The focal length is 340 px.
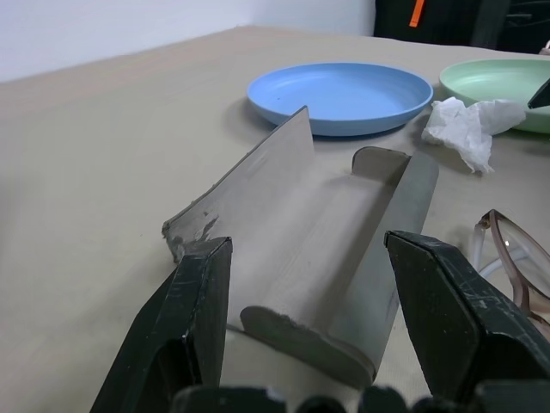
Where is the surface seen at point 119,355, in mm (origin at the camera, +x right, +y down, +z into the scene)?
(-28, 26, 60)

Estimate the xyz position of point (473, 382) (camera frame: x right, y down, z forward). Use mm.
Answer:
(37, 33, 64)

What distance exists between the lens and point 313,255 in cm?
17.5

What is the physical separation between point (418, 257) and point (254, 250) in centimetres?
9.9

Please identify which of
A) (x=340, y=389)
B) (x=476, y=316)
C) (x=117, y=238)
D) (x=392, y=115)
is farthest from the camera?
(x=392, y=115)

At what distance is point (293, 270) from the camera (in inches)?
6.58

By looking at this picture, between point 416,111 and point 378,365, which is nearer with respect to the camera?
point 378,365

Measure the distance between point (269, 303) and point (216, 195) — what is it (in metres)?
0.054

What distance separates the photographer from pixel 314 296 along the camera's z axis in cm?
15.3

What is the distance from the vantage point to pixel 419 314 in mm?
83

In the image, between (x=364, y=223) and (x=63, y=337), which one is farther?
(x=364, y=223)

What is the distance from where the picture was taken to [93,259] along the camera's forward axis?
0.185m

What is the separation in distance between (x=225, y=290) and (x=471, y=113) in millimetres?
235

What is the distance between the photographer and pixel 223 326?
0.326 feet

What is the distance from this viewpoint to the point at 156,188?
9.32 inches

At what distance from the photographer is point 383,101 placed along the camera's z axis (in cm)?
34.2

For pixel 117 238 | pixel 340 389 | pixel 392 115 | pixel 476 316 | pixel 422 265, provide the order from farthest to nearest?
pixel 392 115, pixel 117 238, pixel 340 389, pixel 422 265, pixel 476 316

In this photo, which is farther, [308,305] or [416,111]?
[416,111]

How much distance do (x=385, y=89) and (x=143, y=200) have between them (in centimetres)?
27.5

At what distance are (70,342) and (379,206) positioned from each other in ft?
0.559

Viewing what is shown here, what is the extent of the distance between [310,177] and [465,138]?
0.374ft

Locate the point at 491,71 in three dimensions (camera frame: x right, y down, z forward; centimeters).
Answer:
(25.6, -16.2, 39.6)

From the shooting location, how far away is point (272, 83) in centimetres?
36.5
